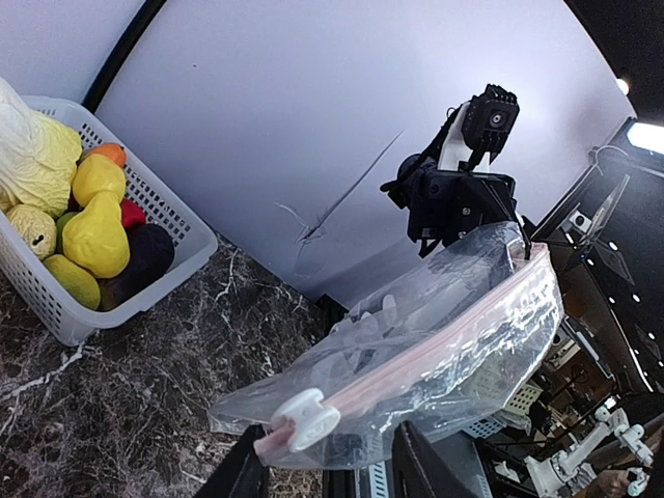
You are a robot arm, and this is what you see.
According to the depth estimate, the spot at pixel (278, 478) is 35.2 centimetres from the camera.
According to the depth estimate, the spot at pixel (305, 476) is 38.0 centimetres from the camera.
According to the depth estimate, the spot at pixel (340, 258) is 80.7 centimetres from the camera.
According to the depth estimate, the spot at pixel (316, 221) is 77.4 centimetres from the camera.
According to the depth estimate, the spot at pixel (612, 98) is 63.5 centimetres from the camera.
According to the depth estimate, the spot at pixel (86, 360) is 29.6 centimetres from the camera.
